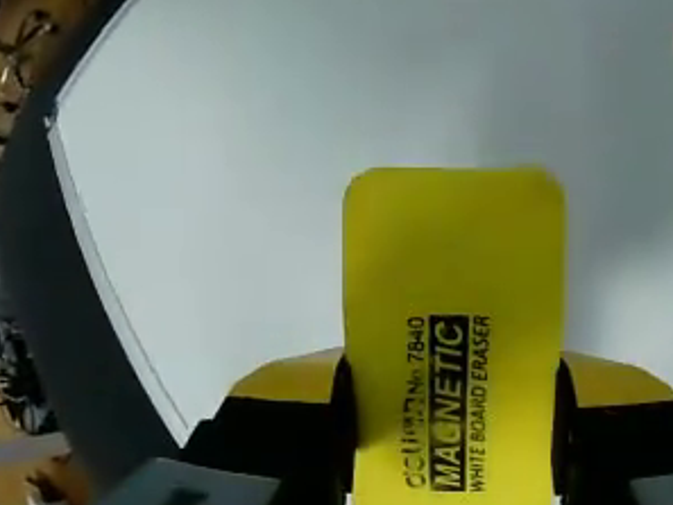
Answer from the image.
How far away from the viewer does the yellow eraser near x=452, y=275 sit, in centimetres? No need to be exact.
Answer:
9 cm
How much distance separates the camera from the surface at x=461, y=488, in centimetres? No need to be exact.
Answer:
9 cm
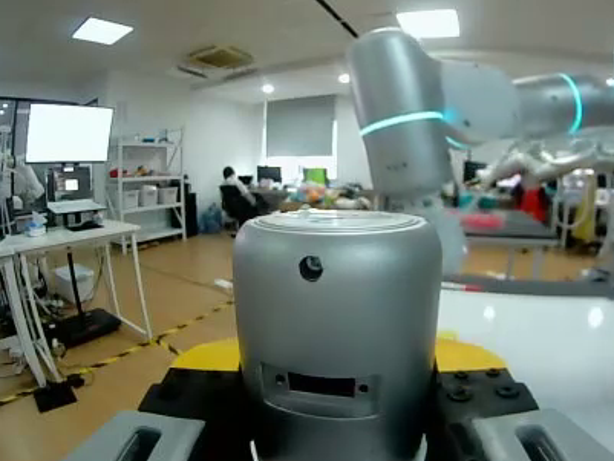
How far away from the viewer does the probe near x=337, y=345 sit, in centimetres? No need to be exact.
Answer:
7 cm
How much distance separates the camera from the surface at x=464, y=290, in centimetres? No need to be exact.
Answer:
70 cm
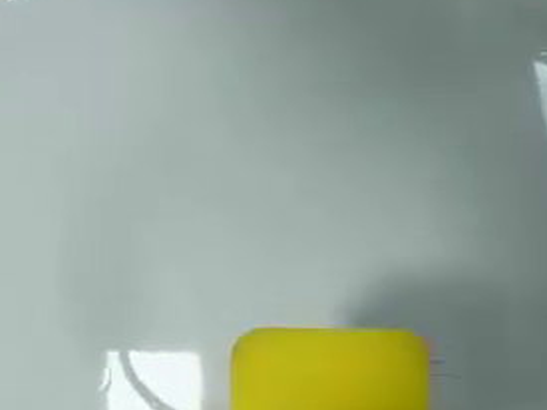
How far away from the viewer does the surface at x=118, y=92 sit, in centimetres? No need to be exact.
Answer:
22 cm
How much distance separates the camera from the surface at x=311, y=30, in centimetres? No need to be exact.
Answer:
21 cm
